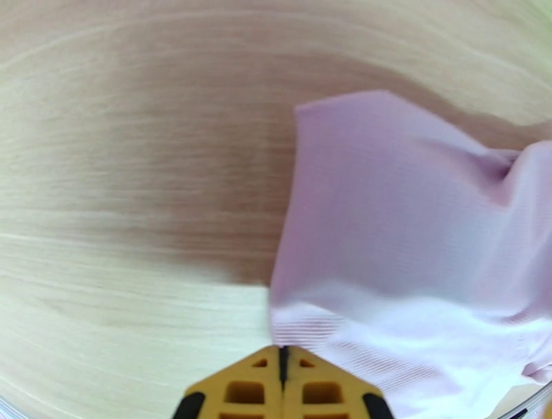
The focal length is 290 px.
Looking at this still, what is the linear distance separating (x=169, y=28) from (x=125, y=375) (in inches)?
6.84

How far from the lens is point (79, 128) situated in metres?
0.086

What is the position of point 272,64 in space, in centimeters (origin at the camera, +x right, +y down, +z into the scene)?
(-0.3, -4.9, 8.6)

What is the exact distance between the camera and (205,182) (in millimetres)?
97

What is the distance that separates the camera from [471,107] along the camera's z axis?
0.308ft

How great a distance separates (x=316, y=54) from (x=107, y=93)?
2.97 inches

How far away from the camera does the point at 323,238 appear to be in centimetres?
9.9

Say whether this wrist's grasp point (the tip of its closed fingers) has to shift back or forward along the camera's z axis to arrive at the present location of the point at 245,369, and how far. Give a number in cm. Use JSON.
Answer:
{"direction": "back", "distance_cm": 1.7}

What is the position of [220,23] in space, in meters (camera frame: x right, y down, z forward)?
(-0.020, -0.065, 0.080)

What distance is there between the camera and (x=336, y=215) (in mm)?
97

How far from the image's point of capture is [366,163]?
0.296ft

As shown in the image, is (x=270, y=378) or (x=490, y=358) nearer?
(x=270, y=378)

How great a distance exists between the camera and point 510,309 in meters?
0.113

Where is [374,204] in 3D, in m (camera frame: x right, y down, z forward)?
(0.031, -0.004, 0.095)

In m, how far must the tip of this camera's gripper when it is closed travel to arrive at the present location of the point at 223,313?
0.037

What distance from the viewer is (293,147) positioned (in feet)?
0.315

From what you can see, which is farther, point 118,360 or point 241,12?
point 118,360

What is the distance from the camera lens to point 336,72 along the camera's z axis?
88 mm

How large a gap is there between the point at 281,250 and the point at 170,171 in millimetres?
49

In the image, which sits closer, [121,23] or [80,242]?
[121,23]

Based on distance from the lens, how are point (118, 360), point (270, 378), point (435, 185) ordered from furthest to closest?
point (118, 360), point (435, 185), point (270, 378)

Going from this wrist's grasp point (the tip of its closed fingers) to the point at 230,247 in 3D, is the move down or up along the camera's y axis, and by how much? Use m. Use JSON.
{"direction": "up", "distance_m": 0.036}

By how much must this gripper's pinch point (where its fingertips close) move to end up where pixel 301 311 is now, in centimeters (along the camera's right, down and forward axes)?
(0.6, -1.1, 1.9)

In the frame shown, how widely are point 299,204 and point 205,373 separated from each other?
10.0 cm

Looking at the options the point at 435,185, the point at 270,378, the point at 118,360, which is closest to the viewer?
the point at 270,378

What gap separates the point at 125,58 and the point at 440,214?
12.8 centimetres

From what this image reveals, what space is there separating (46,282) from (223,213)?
0.106 m
